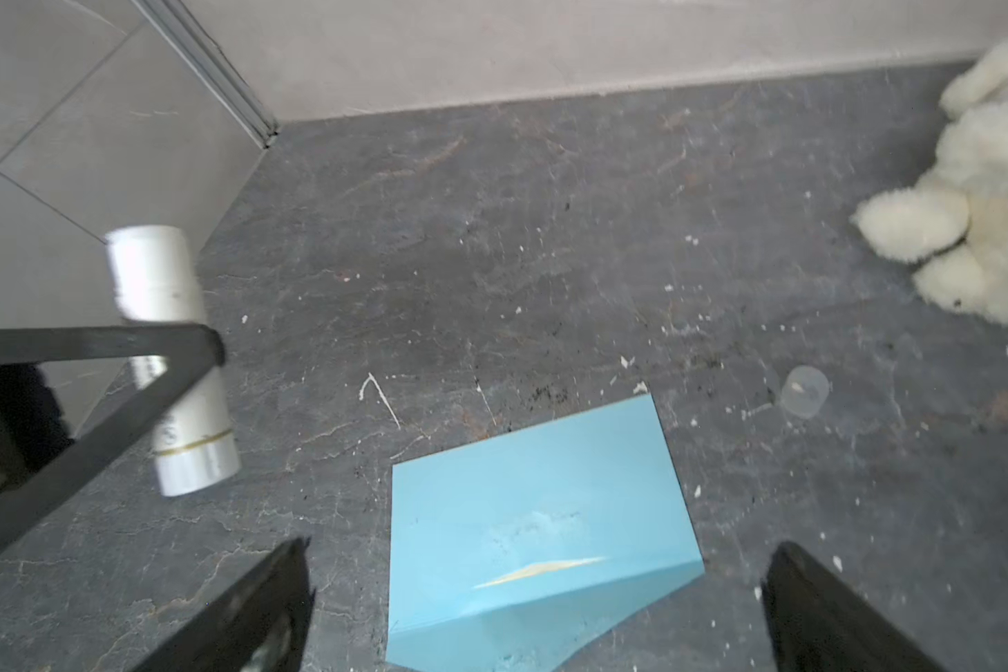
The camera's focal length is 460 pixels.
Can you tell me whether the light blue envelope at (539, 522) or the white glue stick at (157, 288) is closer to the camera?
white glue stick
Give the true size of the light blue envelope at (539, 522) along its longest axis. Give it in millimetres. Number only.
219
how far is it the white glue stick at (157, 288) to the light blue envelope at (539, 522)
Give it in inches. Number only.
10.5
